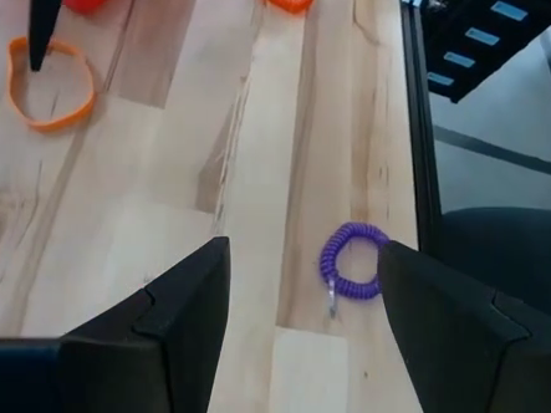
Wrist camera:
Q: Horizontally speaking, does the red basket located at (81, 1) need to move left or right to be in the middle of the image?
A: right
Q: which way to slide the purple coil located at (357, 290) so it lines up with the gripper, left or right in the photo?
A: left
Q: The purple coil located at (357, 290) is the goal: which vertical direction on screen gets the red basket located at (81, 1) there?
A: down
